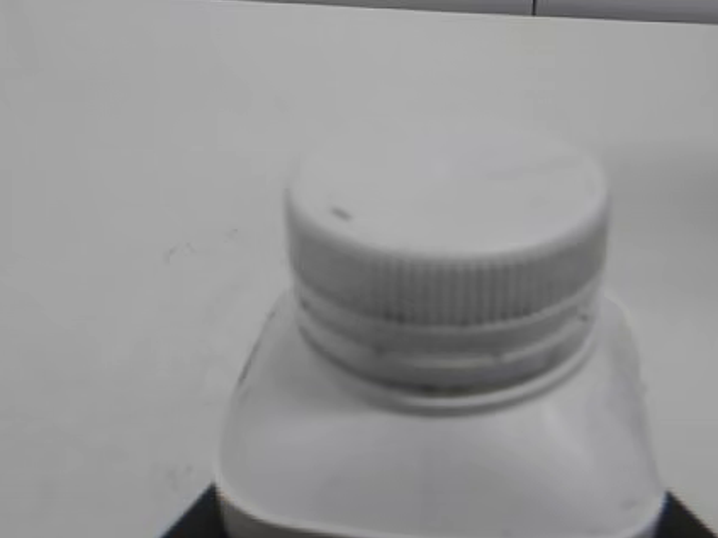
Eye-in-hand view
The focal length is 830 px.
Is the surface at (445,428) more distant from the camera than 150 mm? Write 1 for yes and 0 for no. Answer: 0
Could you figure out which of the surface at (19,442) and the surface at (367,292) is farther away? Answer: the surface at (19,442)
Find out if the surface at (331,516) is farther than 200 mm from the camera
Write 1 for yes and 0 for no. Answer: 0
Find the depth of the surface at (481,67). Answer: 509 mm
the depth at the surface at (549,243)? Answer: 91 mm
At what distance from the camera does the surface at (145,36) appear? Answer: 550 mm
